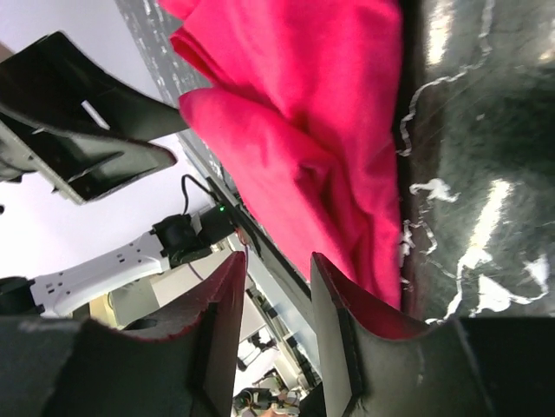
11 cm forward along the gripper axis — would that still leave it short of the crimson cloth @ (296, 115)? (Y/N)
N
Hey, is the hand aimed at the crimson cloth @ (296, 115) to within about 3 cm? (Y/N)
N
